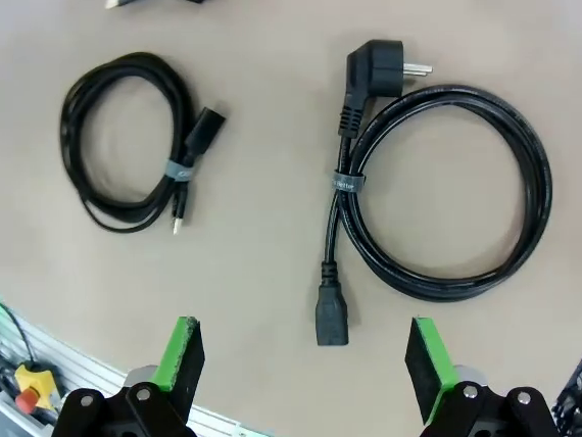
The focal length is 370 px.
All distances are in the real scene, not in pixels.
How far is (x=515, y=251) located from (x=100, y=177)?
0.335 metres

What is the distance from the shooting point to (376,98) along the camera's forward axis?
0.233 metres

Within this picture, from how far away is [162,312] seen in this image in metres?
0.304

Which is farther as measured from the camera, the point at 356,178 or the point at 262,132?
the point at 262,132

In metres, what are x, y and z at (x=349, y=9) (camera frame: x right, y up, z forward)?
(0.041, 0.146, 0.227)

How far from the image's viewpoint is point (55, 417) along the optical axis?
0.618 metres

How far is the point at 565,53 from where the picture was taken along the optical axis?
199mm

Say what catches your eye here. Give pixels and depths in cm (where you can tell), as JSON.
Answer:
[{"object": "thick power cord", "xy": [346, 182]}, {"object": "thinner banded coil", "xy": [179, 173], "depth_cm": 25.5}]

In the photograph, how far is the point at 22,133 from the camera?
300mm

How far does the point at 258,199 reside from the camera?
266 millimetres

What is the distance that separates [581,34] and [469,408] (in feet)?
0.920

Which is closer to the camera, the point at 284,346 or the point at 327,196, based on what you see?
the point at 327,196

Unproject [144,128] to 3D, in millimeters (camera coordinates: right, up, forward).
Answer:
(-116, 73, 272)

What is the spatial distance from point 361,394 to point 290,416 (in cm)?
7.1

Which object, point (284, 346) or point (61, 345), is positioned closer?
point (284, 346)

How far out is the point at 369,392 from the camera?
0.282 metres

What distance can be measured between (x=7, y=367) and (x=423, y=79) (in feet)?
2.910

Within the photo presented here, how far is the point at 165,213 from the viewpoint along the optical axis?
0.928ft
